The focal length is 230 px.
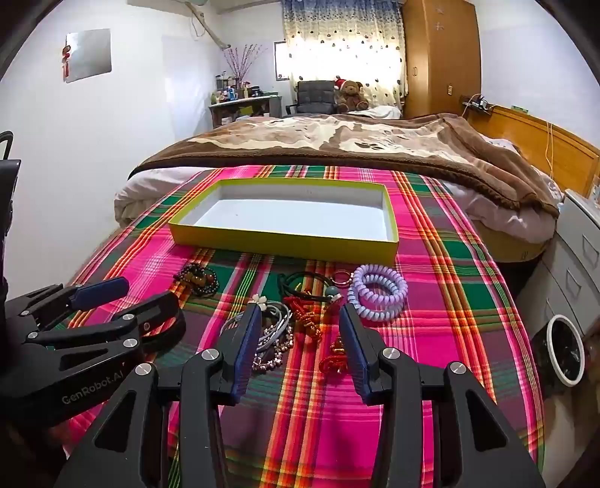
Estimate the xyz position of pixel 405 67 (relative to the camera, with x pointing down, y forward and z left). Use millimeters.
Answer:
(-2017, 1717, -1170)

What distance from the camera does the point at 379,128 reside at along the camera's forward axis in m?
1.28

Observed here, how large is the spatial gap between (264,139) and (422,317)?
1005 mm

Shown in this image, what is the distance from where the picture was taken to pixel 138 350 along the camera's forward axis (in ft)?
0.25

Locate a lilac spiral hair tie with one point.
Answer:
(377, 293)

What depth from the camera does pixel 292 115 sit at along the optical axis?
2.14 meters

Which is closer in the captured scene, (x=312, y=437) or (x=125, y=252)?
(x=312, y=437)

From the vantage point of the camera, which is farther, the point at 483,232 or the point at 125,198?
the point at 125,198

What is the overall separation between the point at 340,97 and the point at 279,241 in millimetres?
2542

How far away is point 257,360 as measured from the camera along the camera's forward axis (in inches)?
6.25

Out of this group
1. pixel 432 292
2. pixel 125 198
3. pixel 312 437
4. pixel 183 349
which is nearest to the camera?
pixel 312 437

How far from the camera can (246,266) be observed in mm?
246

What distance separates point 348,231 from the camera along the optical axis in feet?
0.94

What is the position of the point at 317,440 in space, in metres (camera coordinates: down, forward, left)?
(0.119, 0.110, -0.012)

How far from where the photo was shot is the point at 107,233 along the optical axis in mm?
1143

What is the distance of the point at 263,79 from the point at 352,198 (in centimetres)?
274.7

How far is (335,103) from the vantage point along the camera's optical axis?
6.950 feet

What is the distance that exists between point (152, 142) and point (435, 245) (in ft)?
6.53
